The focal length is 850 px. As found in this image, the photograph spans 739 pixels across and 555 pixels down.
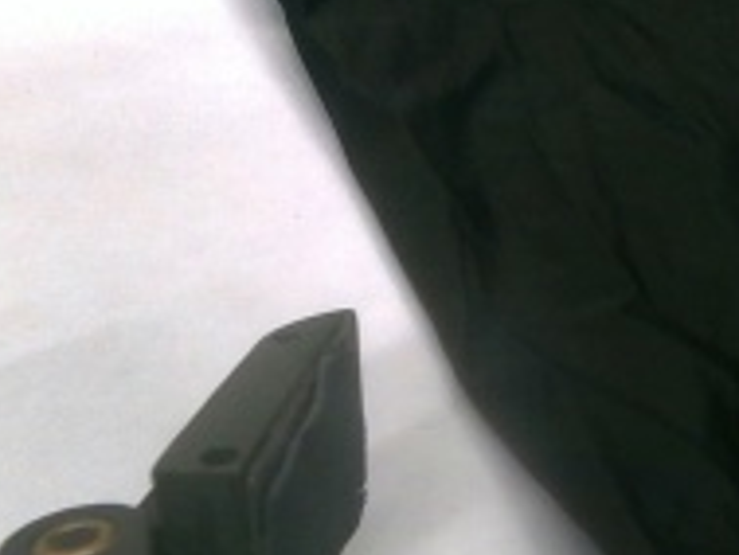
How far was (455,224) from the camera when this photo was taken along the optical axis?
0.495 feet

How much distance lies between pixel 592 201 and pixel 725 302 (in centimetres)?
3.2

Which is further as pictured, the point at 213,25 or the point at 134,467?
the point at 213,25

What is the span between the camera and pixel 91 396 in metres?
0.132

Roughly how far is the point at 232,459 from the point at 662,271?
0.106 m

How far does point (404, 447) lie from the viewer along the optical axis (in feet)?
0.444

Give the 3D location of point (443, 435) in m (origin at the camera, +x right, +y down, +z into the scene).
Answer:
(0.012, 0.026, 0.137)

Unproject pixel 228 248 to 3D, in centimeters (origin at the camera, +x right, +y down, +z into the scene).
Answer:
(-2.3, -0.5, 14.7)

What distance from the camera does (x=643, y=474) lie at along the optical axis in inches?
5.20

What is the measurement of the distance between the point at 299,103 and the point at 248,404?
0.095 meters

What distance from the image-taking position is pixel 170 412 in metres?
0.132

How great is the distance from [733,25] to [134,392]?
14.6 cm

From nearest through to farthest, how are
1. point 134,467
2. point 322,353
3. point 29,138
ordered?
point 322,353
point 134,467
point 29,138

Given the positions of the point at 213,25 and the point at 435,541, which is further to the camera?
the point at 213,25

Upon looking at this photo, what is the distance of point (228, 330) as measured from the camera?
0.460 feet

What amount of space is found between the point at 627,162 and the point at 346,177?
0.055 m

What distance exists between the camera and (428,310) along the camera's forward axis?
0.484ft

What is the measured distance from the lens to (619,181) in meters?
0.161

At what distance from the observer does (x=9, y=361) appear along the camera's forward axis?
13.2cm

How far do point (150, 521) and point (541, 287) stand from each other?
94mm

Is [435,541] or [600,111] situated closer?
[435,541]

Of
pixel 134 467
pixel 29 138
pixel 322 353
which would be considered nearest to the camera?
pixel 322 353

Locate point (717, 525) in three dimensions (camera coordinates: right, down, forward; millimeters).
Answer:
(55, 39, 126)
